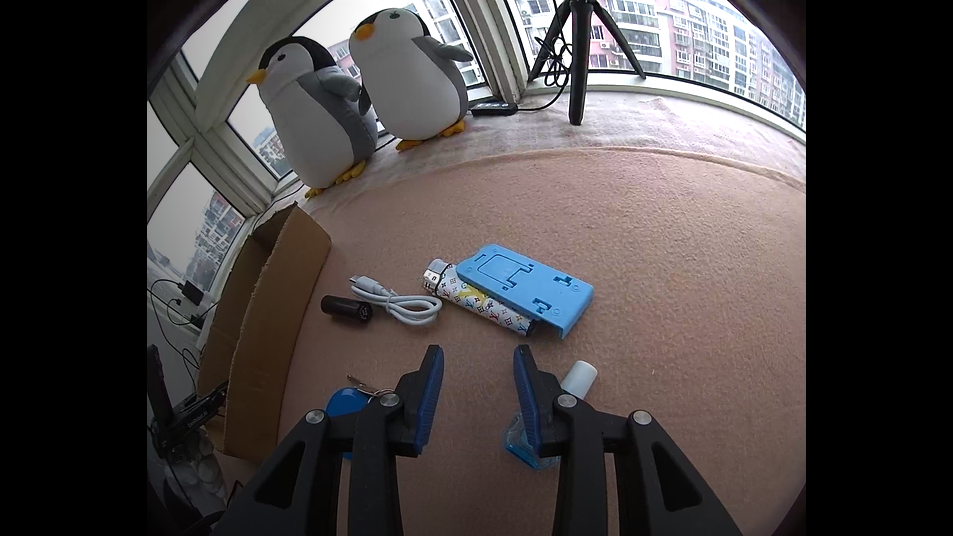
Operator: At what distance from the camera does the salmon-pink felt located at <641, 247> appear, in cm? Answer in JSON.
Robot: {"result_cm": 13.8}
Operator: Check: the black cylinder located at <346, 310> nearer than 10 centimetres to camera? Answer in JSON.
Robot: {"result": false}
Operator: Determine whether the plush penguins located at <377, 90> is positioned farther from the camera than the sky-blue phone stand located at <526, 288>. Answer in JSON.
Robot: {"result": true}
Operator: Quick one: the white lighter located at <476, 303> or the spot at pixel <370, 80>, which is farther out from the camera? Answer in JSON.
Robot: {"result": "spot at pixel <370, 80>"}
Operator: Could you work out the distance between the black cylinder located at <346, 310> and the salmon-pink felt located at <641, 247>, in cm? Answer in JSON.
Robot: {"result_cm": 21.3}
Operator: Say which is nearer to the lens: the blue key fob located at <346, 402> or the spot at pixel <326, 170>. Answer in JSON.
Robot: {"result": "blue key fob located at <346, 402>"}
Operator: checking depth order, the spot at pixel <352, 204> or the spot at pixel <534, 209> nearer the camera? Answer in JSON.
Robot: {"result": "spot at pixel <534, 209>"}
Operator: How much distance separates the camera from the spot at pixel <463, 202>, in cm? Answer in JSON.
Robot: {"result_cm": 21.0}
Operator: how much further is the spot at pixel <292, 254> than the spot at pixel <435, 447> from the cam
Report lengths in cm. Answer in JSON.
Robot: {"result_cm": 7.4}
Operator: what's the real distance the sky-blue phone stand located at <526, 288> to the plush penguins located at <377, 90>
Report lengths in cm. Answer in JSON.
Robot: {"result_cm": 31.2}
